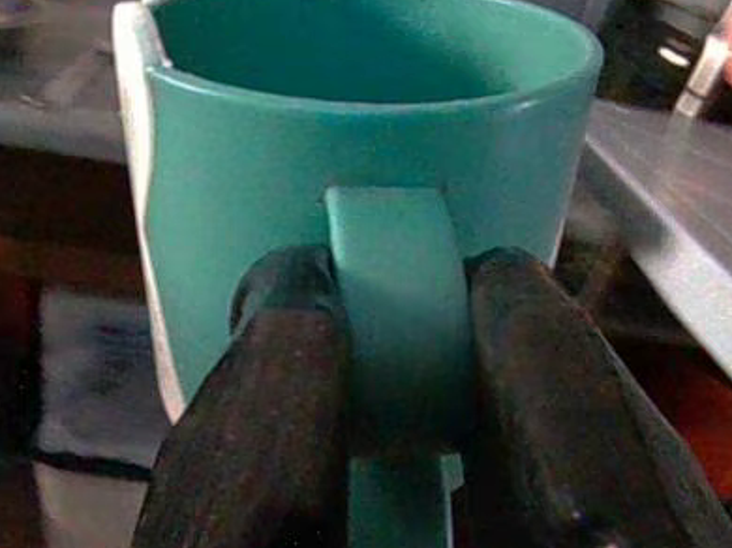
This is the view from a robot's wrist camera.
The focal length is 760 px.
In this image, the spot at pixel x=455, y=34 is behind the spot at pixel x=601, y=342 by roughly 8 cm.
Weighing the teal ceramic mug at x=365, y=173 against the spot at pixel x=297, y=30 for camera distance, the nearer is the teal ceramic mug at x=365, y=173.
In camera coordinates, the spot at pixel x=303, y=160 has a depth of 9 cm.
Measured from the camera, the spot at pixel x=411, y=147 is 9 cm away.
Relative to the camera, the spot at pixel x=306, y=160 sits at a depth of 9 cm.
